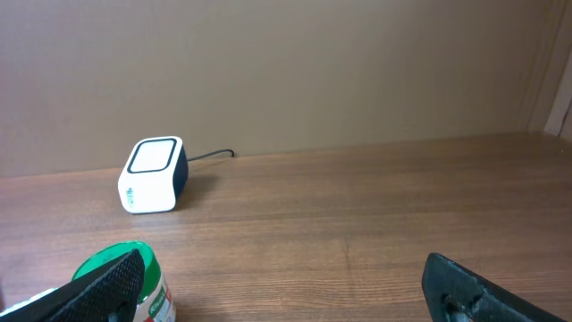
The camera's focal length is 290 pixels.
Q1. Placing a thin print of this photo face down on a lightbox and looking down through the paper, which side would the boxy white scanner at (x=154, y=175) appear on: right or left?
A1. right

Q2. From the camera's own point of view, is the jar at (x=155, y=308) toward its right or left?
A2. left

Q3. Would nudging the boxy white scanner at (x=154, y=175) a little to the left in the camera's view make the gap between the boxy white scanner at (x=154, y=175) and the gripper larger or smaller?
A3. larger

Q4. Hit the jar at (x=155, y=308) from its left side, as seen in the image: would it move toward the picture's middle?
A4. yes

